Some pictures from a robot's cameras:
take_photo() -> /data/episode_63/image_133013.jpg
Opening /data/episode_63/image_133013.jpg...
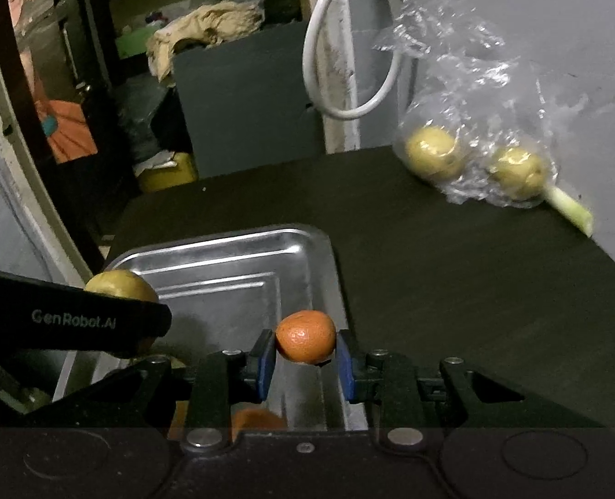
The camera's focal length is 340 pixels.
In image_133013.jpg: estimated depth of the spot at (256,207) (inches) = 14
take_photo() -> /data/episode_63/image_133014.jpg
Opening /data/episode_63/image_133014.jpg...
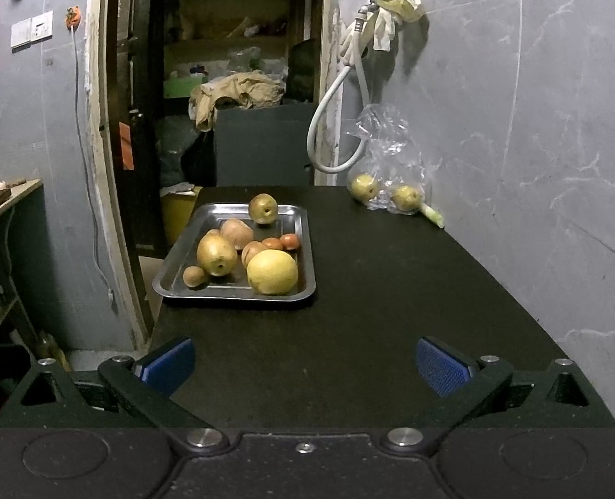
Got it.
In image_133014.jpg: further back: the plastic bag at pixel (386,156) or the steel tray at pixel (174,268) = plastic bag
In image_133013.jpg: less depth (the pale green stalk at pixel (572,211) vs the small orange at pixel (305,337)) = small orange
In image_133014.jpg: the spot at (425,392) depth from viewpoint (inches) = 12
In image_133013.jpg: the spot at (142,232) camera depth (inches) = 13
